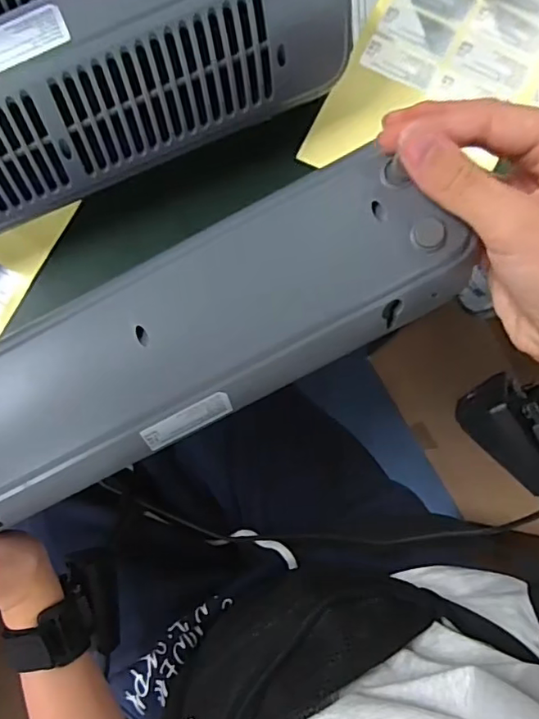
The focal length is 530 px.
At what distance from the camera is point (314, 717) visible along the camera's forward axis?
0.934 ft

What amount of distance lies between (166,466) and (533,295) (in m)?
0.340

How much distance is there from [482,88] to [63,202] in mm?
247

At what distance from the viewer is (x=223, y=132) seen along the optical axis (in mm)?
325

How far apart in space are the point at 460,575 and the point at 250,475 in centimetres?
19.9

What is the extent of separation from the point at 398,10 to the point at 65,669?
0.431 meters

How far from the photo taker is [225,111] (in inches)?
12.50

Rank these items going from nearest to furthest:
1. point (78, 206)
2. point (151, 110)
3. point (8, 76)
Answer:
point (8, 76)
point (151, 110)
point (78, 206)

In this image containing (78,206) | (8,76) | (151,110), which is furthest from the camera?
(78,206)

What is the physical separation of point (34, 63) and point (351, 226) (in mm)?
165

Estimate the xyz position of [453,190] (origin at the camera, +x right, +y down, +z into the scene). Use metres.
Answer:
(0.073, -0.062, 0.252)

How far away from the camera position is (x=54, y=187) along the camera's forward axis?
30.6 centimetres

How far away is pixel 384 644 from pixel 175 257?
295 mm

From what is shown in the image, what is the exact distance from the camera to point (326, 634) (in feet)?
1.114

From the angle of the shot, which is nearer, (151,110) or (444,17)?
(151,110)

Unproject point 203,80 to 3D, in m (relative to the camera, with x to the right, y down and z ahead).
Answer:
(-0.036, -0.130, 0.304)

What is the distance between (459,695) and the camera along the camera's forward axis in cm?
29.0

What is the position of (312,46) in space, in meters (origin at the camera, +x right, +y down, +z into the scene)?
(0.017, -0.146, 0.315)

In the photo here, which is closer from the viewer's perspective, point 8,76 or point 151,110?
point 8,76

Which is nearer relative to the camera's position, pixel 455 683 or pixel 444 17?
pixel 455 683

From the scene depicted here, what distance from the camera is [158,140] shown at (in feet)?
1.024

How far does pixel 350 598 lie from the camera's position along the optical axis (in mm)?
356

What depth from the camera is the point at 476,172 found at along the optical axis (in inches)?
9.84
